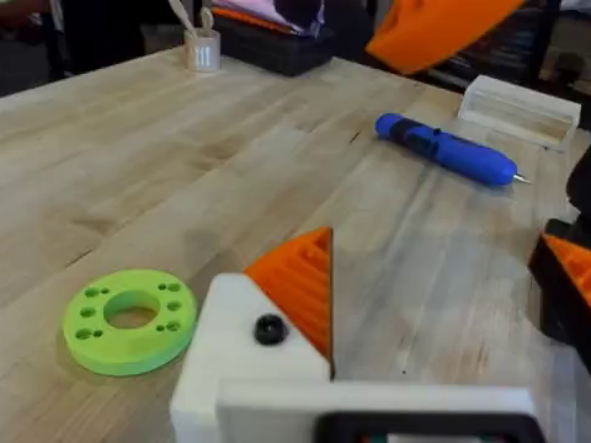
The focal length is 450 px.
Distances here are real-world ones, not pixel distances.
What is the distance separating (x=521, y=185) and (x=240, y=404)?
580mm

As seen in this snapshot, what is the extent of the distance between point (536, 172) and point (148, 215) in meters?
0.527

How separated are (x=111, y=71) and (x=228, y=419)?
710 mm

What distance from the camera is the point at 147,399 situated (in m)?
0.293

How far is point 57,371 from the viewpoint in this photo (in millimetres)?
303

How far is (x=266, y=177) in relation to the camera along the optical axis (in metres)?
0.527

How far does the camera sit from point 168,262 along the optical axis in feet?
1.300

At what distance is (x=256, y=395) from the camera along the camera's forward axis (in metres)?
0.118

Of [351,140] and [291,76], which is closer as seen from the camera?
[351,140]

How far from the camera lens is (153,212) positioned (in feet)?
1.473

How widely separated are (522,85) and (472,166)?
1.334m

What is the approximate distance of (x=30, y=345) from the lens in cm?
31.6

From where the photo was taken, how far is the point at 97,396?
292 mm

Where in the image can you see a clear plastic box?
[521, 112]

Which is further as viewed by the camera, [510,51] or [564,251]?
[510,51]

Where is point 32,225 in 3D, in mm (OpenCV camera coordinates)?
(-232, 4, 415)

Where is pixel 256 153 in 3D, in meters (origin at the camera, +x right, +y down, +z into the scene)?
(-0.048, -0.086, 0.570)

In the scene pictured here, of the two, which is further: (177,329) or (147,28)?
(147,28)
